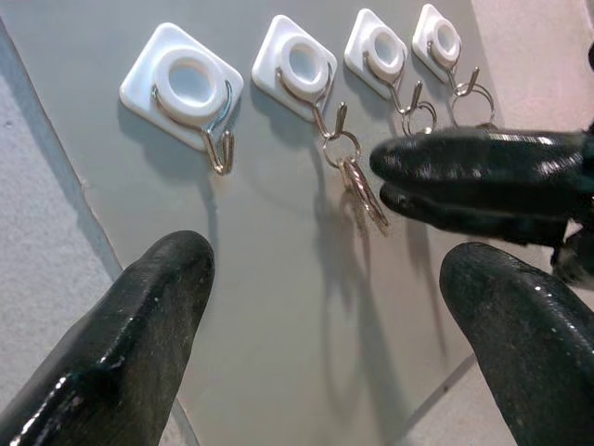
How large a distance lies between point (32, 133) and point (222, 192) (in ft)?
0.228

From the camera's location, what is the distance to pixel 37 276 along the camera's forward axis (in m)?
0.128

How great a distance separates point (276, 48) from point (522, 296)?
0.501 ft

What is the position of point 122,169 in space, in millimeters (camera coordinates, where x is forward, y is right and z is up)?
(140, -67, 20)

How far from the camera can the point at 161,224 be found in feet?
0.478

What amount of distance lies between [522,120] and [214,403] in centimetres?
31.9

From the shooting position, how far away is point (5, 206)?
124 millimetres

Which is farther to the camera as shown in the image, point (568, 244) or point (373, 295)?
point (373, 295)

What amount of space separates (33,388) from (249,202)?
11.9cm

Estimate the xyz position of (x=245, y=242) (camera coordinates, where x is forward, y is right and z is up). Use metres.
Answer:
(0.165, -0.024, -0.009)

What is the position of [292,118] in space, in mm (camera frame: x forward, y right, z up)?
(184, -4, 51)

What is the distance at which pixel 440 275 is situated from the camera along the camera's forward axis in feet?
0.331

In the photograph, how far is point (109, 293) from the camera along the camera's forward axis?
2.71 inches

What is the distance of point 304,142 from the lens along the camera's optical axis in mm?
187

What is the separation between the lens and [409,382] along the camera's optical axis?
0.214 meters

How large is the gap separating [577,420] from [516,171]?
0.084 meters

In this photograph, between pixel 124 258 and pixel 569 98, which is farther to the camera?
pixel 569 98

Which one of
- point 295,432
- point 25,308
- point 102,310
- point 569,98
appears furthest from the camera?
point 569,98

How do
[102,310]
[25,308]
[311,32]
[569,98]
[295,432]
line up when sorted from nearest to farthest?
[102,310] < [25,308] < [295,432] < [311,32] < [569,98]

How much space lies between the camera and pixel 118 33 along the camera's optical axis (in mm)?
142

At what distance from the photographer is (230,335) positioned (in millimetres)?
157

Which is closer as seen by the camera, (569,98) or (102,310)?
(102,310)

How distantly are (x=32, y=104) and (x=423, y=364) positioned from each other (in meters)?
0.226
